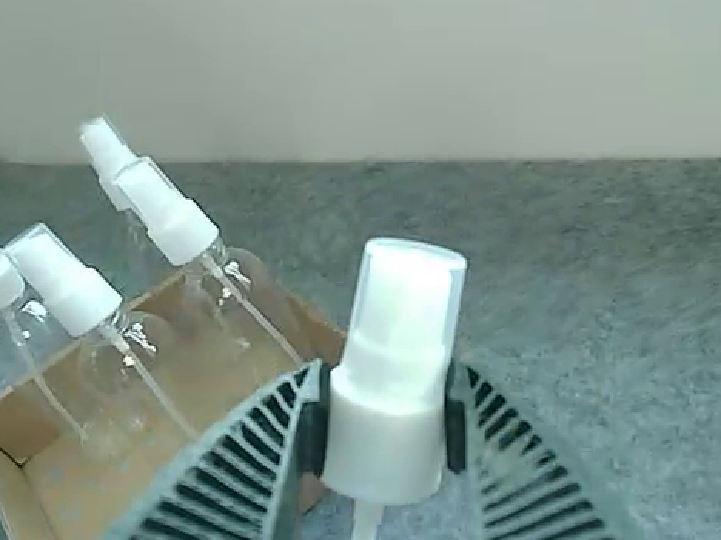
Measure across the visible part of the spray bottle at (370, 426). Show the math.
Real size ~ 2.0 cm
Edge pixels: (330, 422), (445, 435)
Size in pixels = sqrt((445 - 330)**2 + (435 - 422)**2) = 116 px
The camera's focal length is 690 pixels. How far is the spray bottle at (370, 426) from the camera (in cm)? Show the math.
Depth = focal length * real size / size in pixels = 690 * 2.0 / 116 = 11.9 cm
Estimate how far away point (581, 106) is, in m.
0.414
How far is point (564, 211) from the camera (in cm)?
40.6
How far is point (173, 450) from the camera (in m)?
0.342
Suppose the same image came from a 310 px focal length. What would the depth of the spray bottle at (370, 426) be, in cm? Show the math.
Depth = focal length * real size / size in pixels = 310 * 2.0 / 116 = 5.3 cm
